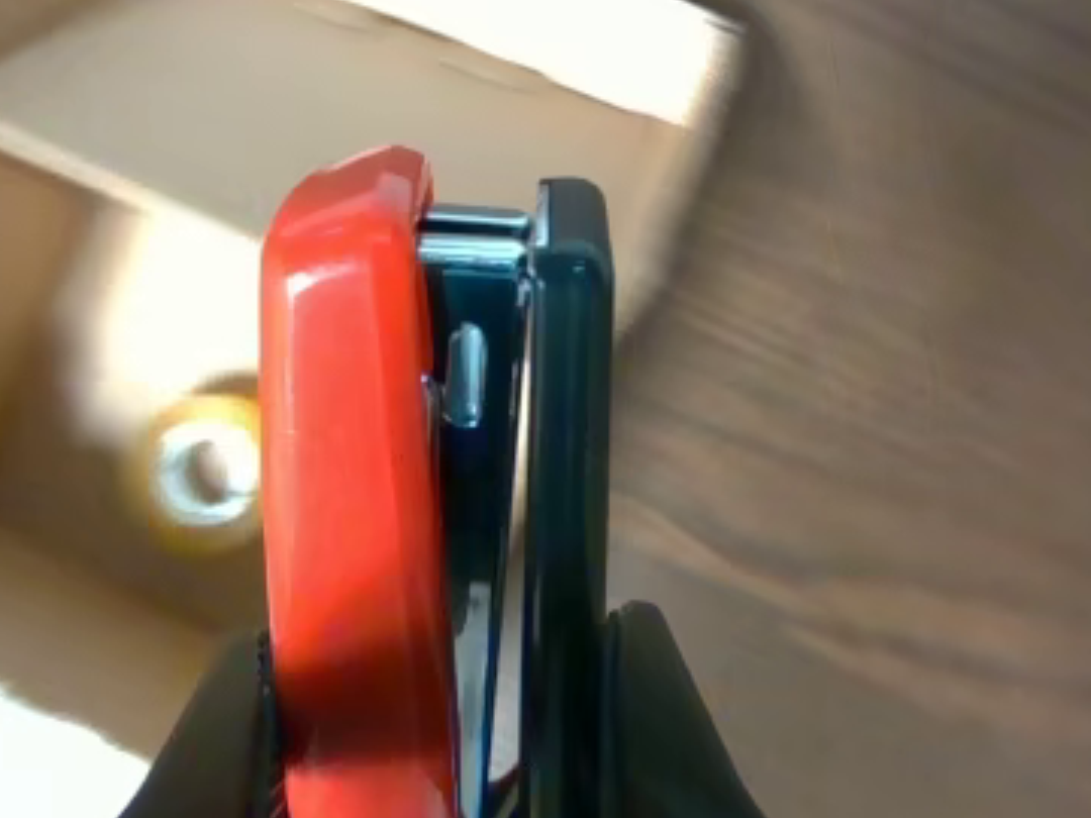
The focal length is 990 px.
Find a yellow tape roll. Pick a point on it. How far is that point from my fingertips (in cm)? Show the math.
Where the fingertips would meet: pixel (428, 702), depth ≈ 9.5 cm
Yellow tape roll: pixel (192, 471), depth ≈ 35.4 cm
Ahead = object depth - fingertip depth = 35.4 - 9.5 = 25.9 cm
Right of the fingertips ≈ -8.6 cm
Down from the fingertips ≈ 1.2 cm
Distance = sqrt(ahead^2 + right^2 + down^2) = sqrt(25.9^2 + (-8.6)^2 + 1.2^2) = 27.3 cm
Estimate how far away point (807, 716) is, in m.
0.328
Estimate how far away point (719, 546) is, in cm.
33.3
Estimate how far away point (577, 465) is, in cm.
7.1
